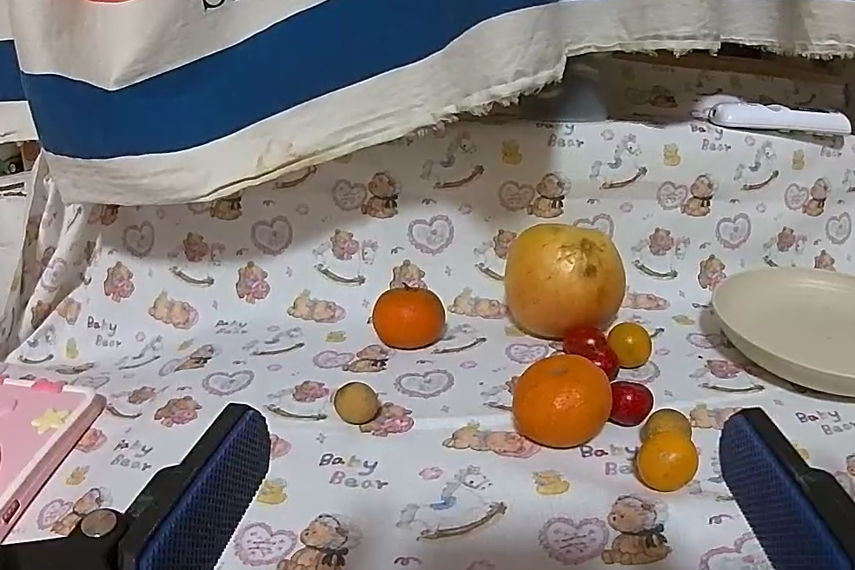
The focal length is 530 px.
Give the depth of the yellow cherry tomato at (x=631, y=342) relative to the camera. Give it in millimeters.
328 millimeters
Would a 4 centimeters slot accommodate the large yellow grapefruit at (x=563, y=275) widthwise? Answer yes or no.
no
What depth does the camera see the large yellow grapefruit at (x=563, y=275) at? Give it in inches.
13.7 inches
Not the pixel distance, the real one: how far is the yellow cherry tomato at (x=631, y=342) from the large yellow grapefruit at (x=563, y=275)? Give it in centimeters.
6.3 centimeters
